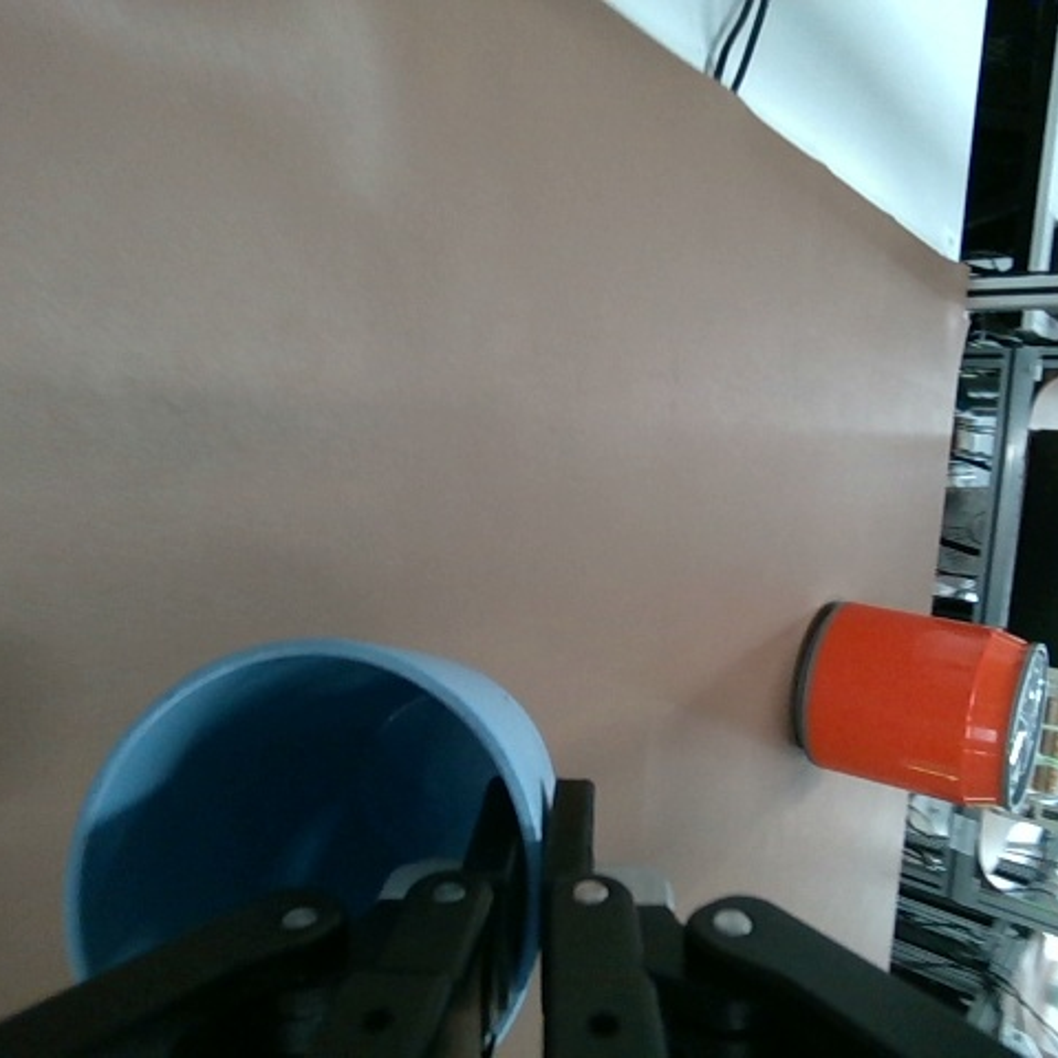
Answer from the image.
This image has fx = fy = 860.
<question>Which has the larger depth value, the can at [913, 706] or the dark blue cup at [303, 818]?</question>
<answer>That's the can.</answer>
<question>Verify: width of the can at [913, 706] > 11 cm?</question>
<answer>Yep.</answer>
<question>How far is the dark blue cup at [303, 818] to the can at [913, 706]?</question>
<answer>About 70.7 cm.</answer>
